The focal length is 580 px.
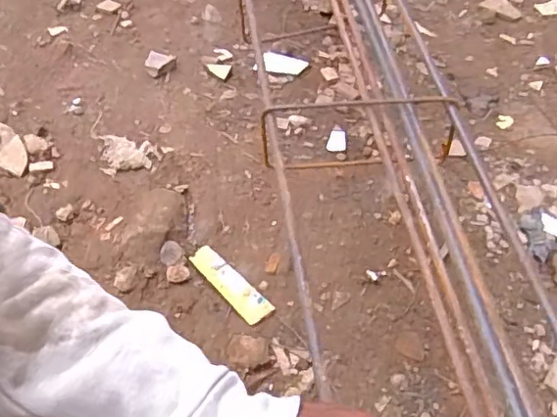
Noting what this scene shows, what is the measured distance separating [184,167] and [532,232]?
44.6cm

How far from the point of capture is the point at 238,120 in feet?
2.700

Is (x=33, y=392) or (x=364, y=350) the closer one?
(x=33, y=392)

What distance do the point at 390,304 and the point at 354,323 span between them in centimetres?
4.8

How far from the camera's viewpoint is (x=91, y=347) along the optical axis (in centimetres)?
31.9

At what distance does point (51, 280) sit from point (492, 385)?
298 millimetres

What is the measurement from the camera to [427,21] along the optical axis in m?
1.032

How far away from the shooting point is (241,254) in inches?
26.79

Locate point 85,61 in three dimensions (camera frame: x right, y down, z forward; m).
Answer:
(-0.292, -0.224, 0.879)

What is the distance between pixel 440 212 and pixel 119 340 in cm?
29.3

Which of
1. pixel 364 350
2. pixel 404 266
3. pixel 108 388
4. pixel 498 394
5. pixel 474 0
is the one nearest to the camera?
pixel 108 388

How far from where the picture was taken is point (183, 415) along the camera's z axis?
31.3cm

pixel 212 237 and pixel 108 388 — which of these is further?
pixel 212 237

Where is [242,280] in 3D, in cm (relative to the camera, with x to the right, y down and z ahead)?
(-4.0, 8.0, 64.6)

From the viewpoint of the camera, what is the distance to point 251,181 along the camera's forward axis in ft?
2.484

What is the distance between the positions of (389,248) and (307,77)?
1.111 ft

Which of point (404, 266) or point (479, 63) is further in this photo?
point (479, 63)

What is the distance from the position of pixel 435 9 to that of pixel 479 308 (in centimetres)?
76.8

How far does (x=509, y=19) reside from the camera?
1.015 metres

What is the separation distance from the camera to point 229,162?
0.775 m

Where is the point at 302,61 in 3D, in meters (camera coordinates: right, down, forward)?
(0.038, -0.231, 0.907)

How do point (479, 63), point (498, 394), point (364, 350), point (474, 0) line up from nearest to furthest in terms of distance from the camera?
1. point (498, 394)
2. point (364, 350)
3. point (479, 63)
4. point (474, 0)

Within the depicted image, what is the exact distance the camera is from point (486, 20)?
3.332 feet
